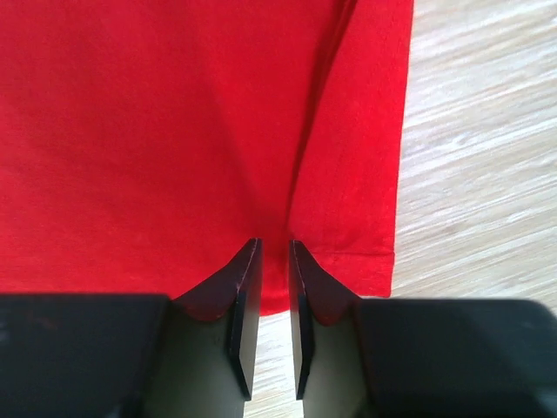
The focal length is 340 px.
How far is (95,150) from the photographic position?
131mm

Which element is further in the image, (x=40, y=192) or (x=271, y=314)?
(x=271, y=314)

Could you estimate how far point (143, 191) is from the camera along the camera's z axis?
14.1cm

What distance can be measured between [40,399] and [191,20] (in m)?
0.121

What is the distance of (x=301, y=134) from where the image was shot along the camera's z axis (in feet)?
0.459

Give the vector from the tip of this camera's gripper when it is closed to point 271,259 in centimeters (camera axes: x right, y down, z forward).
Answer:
(-0.1, 0.6, 1.3)

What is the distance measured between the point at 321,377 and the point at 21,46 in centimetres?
13.8

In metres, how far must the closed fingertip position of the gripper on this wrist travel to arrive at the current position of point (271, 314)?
0.048

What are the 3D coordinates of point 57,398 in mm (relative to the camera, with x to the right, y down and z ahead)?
(-19, 16, 29)

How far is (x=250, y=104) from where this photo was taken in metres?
0.132

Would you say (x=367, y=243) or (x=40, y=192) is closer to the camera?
(x=40, y=192)

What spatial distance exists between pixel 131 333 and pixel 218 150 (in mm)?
111

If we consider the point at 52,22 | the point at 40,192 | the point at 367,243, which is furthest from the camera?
the point at 367,243

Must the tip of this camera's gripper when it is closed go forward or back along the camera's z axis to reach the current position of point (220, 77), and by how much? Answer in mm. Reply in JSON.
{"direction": "back", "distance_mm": 23}

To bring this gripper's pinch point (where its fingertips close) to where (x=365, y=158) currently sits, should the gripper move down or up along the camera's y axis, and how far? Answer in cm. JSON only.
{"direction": "up", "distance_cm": 3.9}

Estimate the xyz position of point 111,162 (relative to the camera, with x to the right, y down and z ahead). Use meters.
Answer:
(-0.067, -0.018, 0.134)

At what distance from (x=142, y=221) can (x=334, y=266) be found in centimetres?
9.1

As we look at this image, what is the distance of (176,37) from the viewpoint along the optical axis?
11.9 centimetres

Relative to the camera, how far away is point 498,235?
7.03 inches

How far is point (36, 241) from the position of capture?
143 mm

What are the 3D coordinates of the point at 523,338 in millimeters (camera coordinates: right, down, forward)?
(23, 12, 32)

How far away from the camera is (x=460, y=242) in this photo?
0.580 feet

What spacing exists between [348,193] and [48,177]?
4.85 inches

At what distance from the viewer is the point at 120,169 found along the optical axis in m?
0.136

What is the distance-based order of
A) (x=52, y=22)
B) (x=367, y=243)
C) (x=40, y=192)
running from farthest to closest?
(x=367, y=243) → (x=40, y=192) → (x=52, y=22)

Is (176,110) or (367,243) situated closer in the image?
(176,110)

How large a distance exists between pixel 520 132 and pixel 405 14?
3.18 inches
